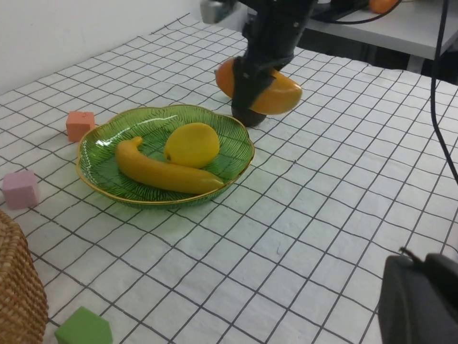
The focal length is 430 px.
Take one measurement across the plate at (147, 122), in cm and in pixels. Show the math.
Real size: about 24.5 cm
Edge pixels: (76, 163), (254, 150)
Apparent size = sqrt((254 - 76)^2 + (163 - 150)^2) = 178 px
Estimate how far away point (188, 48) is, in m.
1.002
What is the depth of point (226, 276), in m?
0.485
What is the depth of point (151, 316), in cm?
44.1
